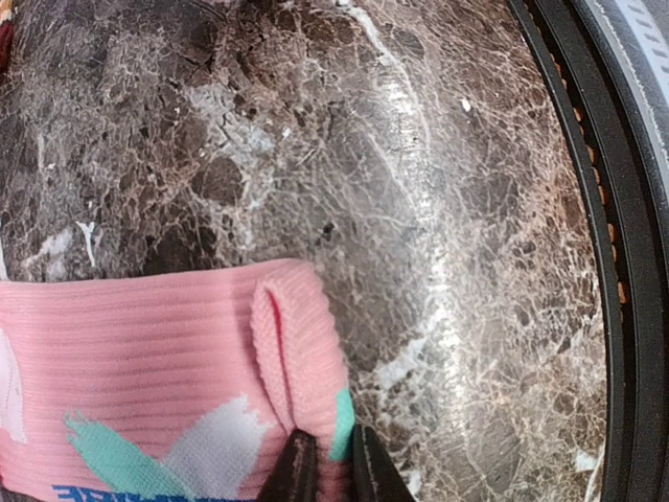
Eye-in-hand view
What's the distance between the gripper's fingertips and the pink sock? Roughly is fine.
Around 52 mm

